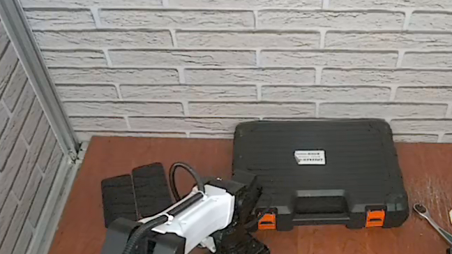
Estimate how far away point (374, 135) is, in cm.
116.8
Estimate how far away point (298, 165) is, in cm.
109.9
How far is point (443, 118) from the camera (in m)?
1.220
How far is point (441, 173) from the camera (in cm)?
119.7
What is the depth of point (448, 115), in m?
1.204
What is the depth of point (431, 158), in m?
1.227
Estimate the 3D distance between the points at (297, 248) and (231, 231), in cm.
24.5
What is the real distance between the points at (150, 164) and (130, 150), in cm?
8.6
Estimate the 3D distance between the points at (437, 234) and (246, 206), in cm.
46.7
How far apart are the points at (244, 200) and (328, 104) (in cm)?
47.4
